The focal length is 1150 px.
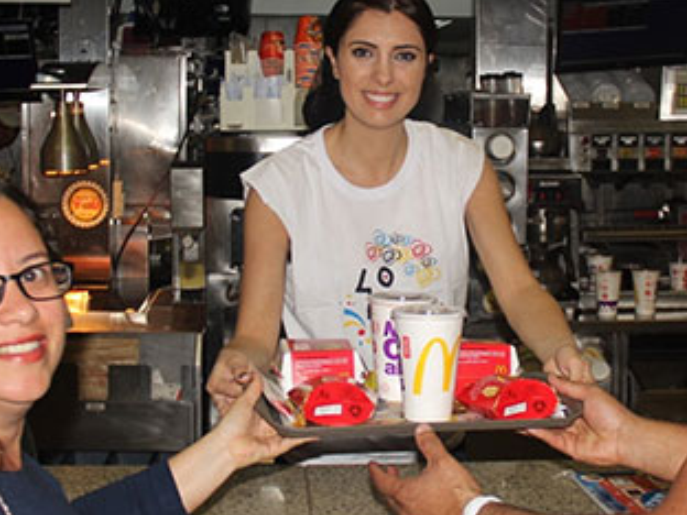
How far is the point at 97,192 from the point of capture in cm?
682

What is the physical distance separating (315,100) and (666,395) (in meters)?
2.42

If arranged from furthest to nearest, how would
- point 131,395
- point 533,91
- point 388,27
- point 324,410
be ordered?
point 533,91, point 131,395, point 388,27, point 324,410

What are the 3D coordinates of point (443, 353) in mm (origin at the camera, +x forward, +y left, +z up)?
(2038, -179, -171)

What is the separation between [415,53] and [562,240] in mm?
3598

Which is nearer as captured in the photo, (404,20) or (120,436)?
(404,20)

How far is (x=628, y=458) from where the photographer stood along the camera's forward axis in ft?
6.97

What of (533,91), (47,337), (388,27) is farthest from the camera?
(533,91)

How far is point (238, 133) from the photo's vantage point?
5.44 metres

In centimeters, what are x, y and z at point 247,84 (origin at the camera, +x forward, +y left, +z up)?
(558, 46, 84)

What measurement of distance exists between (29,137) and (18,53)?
2.32ft

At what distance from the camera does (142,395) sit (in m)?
5.29

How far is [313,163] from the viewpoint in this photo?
10.2 feet

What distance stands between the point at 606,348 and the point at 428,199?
13.8 feet

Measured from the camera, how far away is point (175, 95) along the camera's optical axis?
23.3 feet

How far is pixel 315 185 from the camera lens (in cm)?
308

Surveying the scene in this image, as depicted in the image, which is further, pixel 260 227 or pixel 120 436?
pixel 120 436

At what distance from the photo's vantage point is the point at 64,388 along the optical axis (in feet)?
17.2

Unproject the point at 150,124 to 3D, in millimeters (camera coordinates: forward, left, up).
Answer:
(7108, 1176, 818)

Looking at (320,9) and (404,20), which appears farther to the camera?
(320,9)

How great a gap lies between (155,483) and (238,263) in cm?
344

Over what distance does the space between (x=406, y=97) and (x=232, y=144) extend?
7.95 ft

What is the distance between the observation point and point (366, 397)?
2.10m
